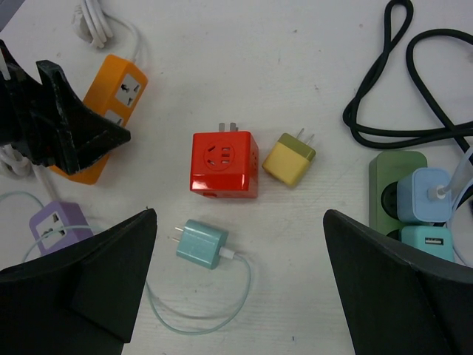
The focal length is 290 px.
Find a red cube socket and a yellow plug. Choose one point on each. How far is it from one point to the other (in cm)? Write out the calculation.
Red cube socket: pixel (224, 166), depth ≈ 27.8 cm
Yellow plug: pixel (288, 162), depth ≈ 29.8 cm
Gap across the image ≈ 6.5 cm
Depth gap = 29.8 - 27.8 = 2.0 cm
Distance = sqrt(gap across the image^2 + depth gap^2) = sqrt(6.5^2 + 2.0^2) = 6.8 cm
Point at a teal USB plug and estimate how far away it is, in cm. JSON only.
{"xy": [431, 239], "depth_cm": 21.5}
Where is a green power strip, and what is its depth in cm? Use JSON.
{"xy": [392, 166], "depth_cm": 27.5}
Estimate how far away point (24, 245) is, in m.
0.379
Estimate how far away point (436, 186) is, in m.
0.211
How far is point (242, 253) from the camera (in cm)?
31.9
